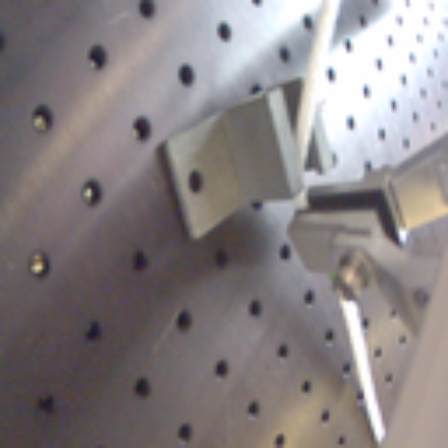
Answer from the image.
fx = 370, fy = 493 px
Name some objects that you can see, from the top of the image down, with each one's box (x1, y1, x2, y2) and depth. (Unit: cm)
- white rod: [298, 0, 340, 168], 13.2 cm
- gray metal bracket: [164, 80, 329, 238], 14.0 cm

